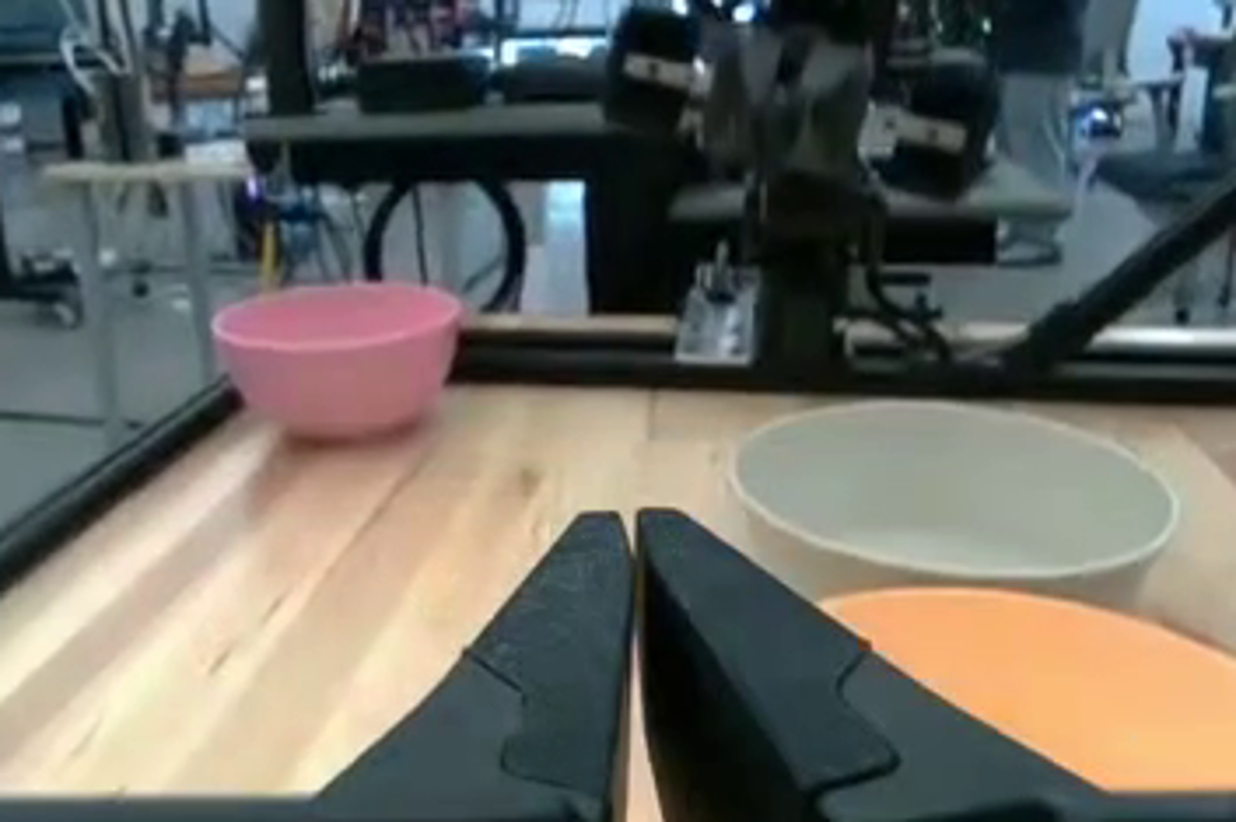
[request] is the pink bowl located at x=330, y=351 less than 2.2 in across
Reply YES or NO.
[reply] NO.
[request] Which way along the image's horizontal axis does the orange bowl located at x=1132, y=704 need to go to meet the pink bowl located at x=330, y=351? Reply with left or right.
[reply] Left.
[request] Looking at the frame, which way is the orange bowl located at x=1132, y=704 from the pink bowl located at x=330, y=351, up or down?
[reply] Down.
[request] If someone dragged the orange bowl located at x=1132, y=704 to the pink bowl located at x=330, y=351, would that drag bring the object closer to the camera or farther from it?
[reply] Farther.
